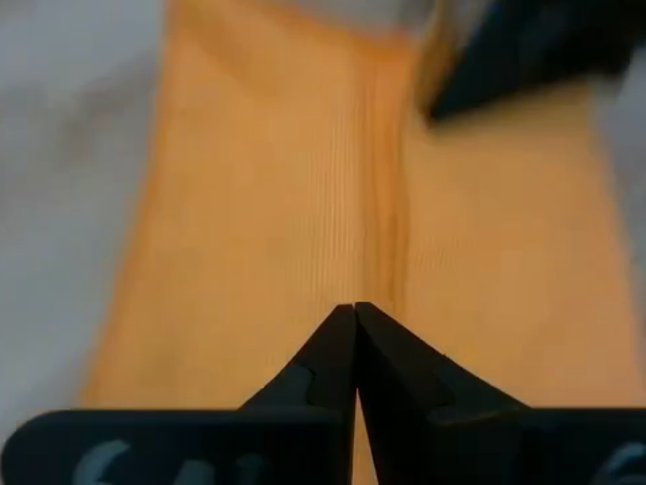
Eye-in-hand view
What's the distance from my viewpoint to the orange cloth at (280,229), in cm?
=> 16.9 centimetres
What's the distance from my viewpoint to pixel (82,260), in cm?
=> 15.4 centimetres
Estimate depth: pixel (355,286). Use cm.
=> 16.3 centimetres
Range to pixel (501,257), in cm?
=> 17.3 centimetres
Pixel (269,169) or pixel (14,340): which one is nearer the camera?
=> pixel (14,340)
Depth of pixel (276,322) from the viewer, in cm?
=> 15.6 centimetres
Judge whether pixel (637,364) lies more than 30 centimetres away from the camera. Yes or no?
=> no
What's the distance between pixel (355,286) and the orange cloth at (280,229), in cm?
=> 3.6 centimetres
